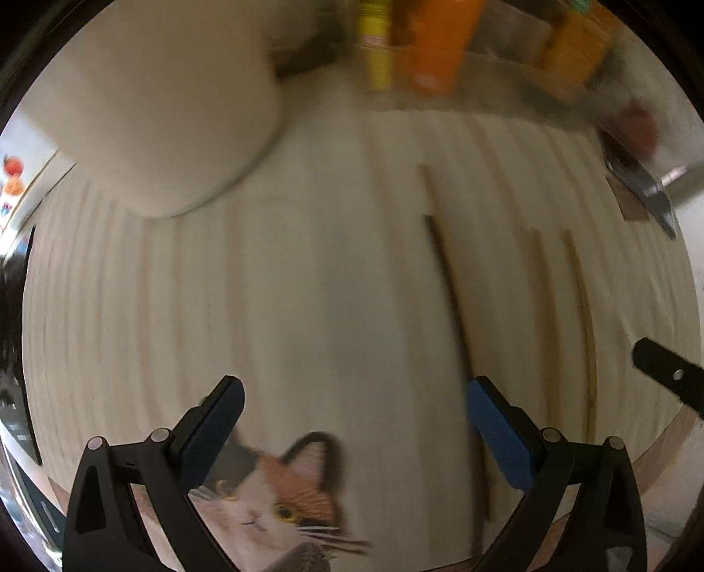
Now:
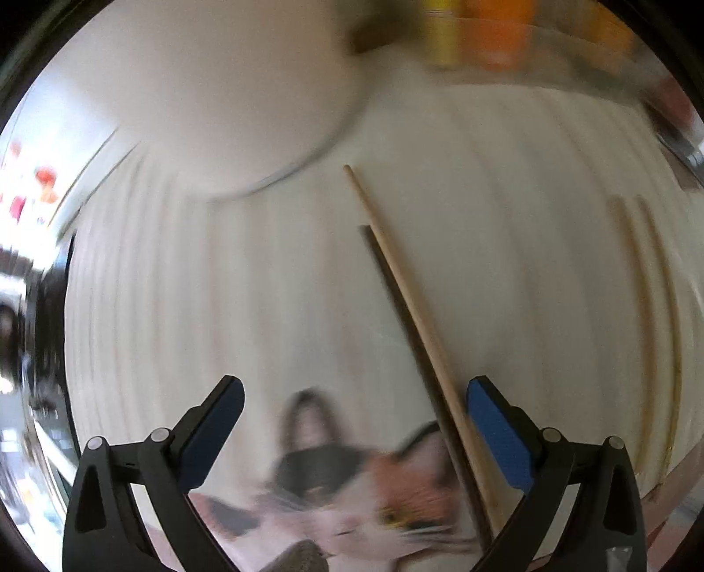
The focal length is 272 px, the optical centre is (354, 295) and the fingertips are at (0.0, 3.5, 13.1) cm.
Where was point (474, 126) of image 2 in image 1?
[401, 151]
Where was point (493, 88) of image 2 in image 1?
[424, 114]
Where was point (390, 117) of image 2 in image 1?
[312, 143]
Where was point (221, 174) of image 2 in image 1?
[152, 197]
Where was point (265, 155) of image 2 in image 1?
[192, 179]
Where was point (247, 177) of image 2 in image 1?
[176, 200]
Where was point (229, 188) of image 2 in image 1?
[159, 211]
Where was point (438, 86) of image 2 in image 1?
[366, 111]
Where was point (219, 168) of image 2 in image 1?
[151, 191]
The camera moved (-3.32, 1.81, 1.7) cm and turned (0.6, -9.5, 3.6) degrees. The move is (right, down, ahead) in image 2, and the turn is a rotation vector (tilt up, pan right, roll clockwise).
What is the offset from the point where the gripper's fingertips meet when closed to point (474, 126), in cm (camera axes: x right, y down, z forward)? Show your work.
Match in image 1: (401, 151)
Lens distortion: too large to triangulate
Depth ≈ 13.6 cm
Right of the camera ≈ 7.7 cm
Down from the camera ≈ -10.8 cm
Offset = (right, down, depth) − fingertips = (7.7, -10.8, 13.6) − (0.0, 3.5, 13.1) = (7.7, -14.3, 0.5) cm
Between the fingers? no
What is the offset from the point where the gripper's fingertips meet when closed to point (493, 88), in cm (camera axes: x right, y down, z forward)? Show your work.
Match in image 1: (424, 114)
Lens distortion: too large to triangulate
Depth ≈ 13.6 cm
Right of the camera ≈ 10.2 cm
Down from the camera ≈ -15.2 cm
Offset = (right, down, depth) − fingertips = (10.2, -15.2, 13.6) − (0.0, 3.5, 13.1) = (10.2, -18.7, 0.5) cm
Between the fingers? no
